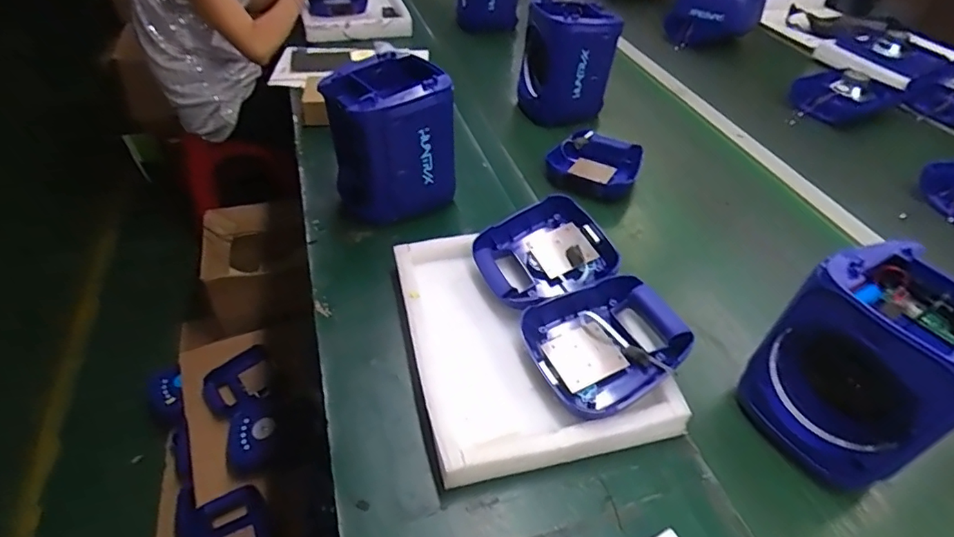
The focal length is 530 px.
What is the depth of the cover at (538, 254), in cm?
74.9
